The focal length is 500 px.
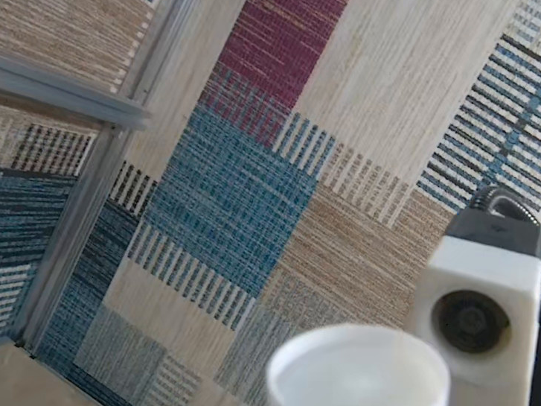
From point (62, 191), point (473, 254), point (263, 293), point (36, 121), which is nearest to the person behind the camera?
point (473, 254)

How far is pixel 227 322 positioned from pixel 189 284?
0.260 ft

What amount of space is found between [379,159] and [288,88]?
16.1 cm

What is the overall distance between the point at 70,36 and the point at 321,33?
31.1 centimetres

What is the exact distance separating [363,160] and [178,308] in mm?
356

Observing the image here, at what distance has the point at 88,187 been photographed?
82.2 cm

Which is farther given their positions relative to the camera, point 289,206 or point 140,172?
point 140,172

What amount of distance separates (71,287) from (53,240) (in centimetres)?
7.6

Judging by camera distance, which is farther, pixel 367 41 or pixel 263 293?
pixel 263 293

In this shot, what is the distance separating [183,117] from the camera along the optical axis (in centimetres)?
79.1

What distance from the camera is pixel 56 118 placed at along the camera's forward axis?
2.379 feet

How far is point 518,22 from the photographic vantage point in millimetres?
637

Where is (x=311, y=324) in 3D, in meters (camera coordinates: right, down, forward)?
(0.062, 0.169, 0.729)

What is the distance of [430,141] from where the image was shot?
673mm

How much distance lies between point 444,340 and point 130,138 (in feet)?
2.41

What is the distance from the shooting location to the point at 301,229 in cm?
73.4

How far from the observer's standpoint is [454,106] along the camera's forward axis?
0.66 m

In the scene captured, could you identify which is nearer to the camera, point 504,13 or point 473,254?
point 473,254

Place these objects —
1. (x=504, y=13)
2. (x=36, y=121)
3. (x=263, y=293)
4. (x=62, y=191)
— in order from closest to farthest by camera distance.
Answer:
(x=504, y=13) < (x=36, y=121) < (x=263, y=293) < (x=62, y=191)

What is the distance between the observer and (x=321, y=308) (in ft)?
2.38

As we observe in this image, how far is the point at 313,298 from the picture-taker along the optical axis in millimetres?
728

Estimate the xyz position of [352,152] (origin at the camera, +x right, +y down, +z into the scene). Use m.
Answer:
(0.118, -0.064, 0.709)

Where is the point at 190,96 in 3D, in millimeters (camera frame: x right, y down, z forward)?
(-110, -140, 787)
